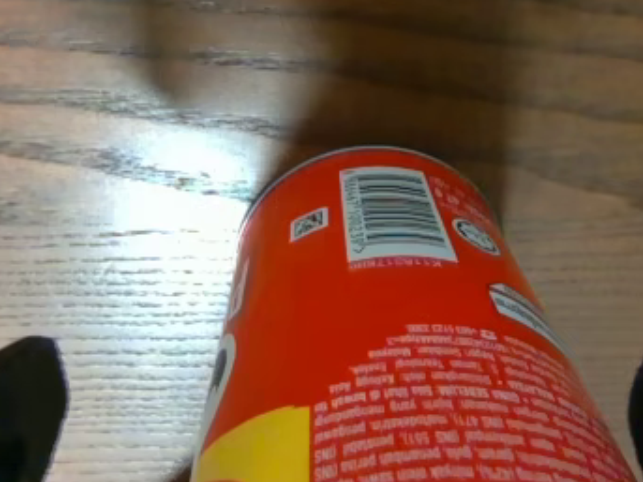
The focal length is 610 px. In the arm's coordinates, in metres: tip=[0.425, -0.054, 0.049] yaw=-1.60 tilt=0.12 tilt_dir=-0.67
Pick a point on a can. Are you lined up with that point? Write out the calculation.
Can: pixel (396, 383)
Where the gripper would land: (324, 214)
Offset right in the picture ~ 0.007 m
Offset up in the picture ~ 0.009 m (measured parallel to the ground, though from here the point appears below the landing spot)
Picture right, in the arm's axes = (cos(yaw), sin(yaw)) = (cos(-1.60), sin(-1.60)) = (-0.029, -1.000)
Picture up, in the arm's axes = (-sin(yaw), cos(yaw)) = (1.000, -0.029)
Move = offset right * picture right + offset up * picture up = 0.007 * (-0.029, -1.000) + 0.009 * (1.000, -0.029) = (0.009, -0.007) m
Target = tip + move = (0.425, -0.054) + (0.009, -0.007) = (0.434, -0.061) m
Length of the move = sqrt(0.009**2 + (-0.007)**2) = 0.011 m
Lined up (within 0.02 m)? 0.011 < 0.02, so yes
